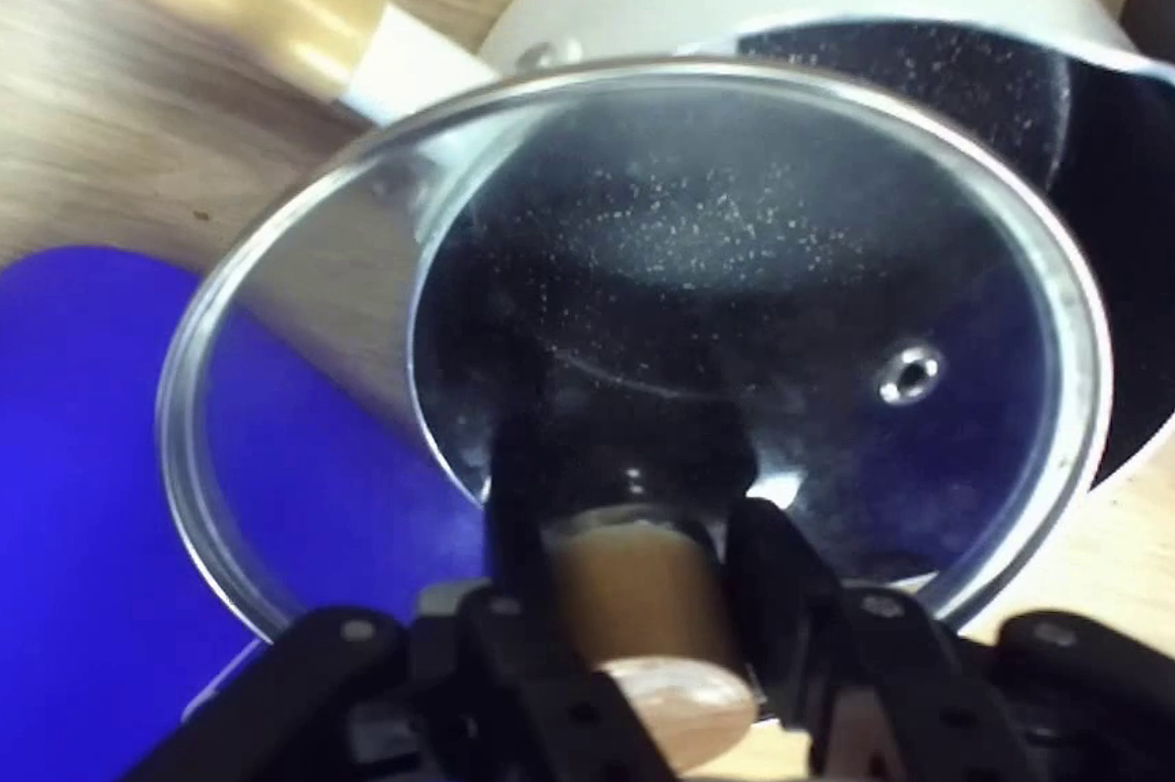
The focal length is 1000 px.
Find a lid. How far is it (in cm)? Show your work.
Position in the image: (686, 269)
Edges: (171, 349), (1106, 336)
Apparent span = sqrt((1106 - 171)^2 + (349 - 336)^2) = 935 px
True span: about 13.6 cm
Distance = focal length * true span / apparent span = 1000 * 13.6 / 935 = 14.5 cm
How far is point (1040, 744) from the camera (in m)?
0.116
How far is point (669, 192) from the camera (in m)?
0.144
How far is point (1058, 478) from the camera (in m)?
0.161
